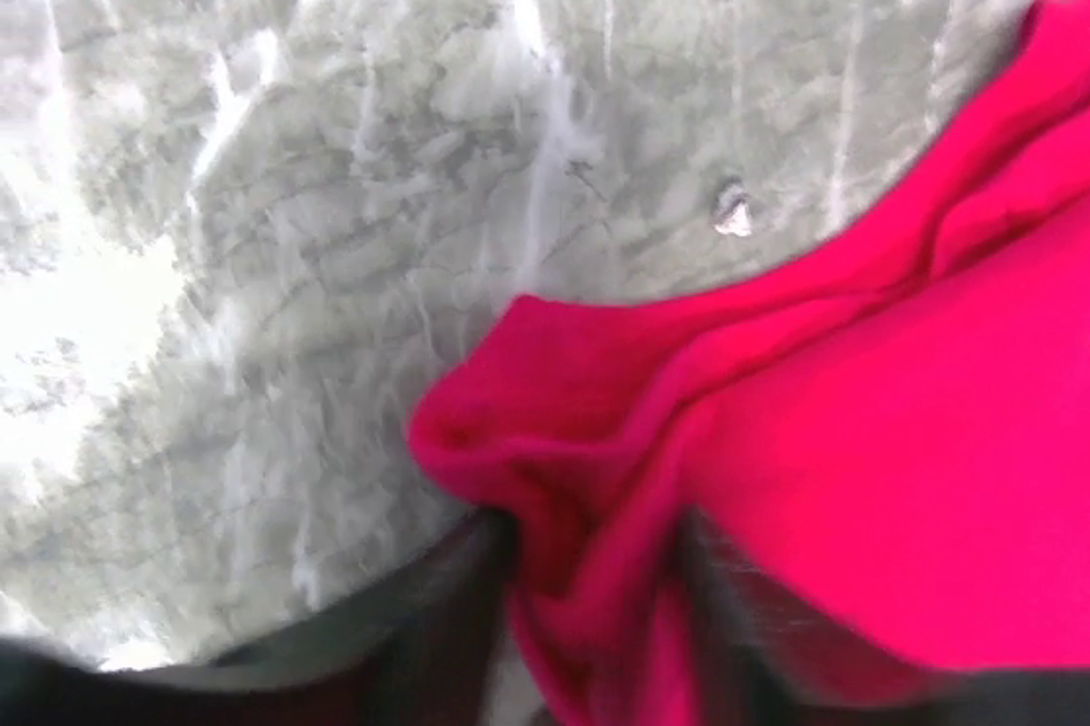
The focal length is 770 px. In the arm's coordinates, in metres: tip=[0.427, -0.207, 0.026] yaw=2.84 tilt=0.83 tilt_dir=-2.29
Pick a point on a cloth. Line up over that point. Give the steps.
Cloth: pixel (964, 424)
Where the gripper would land: (591, 521)
Offset right in the image ≈ 0.088 m
Offset up in the image ≈ 0.016 m
Image right, in the arm's axes = (cos(yaw), sin(yaw)) = (cos(2.84), sin(2.84)) = (-0.955, 0.297)
Image up, in the arm's axes = (-sin(yaw), cos(yaw)) = (-0.297, -0.955)
Move = offset right · image right + offset up · image up = 0.088 · (-0.955, 0.297) + 0.016 · (-0.297, -0.955) = (-0.089, 0.011) m
Goal = tip + move = (0.427, -0.207) + (-0.089, 0.011) = (0.338, -0.196) m
Distance to move = √((-0.089)² + 0.011²) = 0.090 m
Already lined up (within 0.02 m)? 0.090 ≥ 0.02, so no
